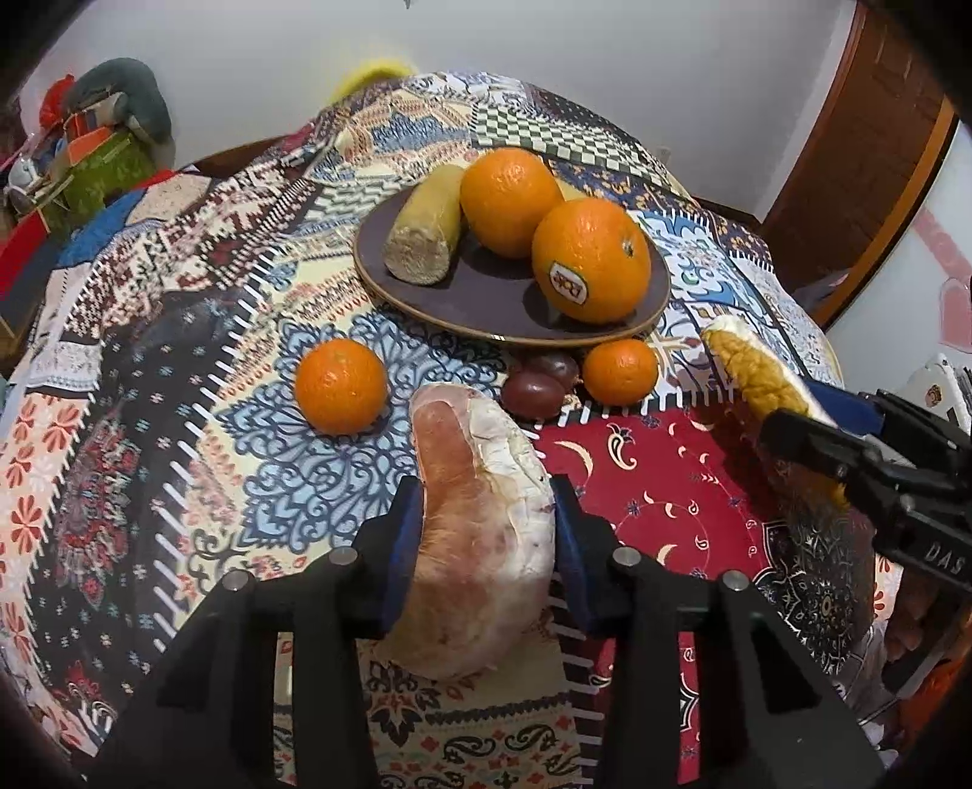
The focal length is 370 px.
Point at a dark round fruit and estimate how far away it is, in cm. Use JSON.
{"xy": [531, 396], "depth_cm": 15.0}
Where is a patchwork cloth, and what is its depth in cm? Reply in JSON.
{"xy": [204, 321], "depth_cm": 15.4}
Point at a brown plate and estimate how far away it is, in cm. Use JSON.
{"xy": [487, 297], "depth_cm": 19.2}
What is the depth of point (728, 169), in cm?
141.8
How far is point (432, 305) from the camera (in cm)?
17.4
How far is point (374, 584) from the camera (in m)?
0.07
